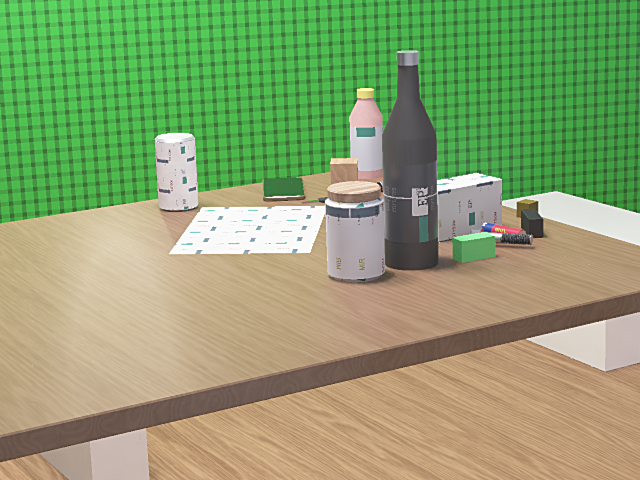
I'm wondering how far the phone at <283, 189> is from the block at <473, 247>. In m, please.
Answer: 0.55
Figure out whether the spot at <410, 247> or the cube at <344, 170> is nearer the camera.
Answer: spot at <410, 247>
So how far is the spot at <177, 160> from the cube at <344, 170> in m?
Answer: 0.31
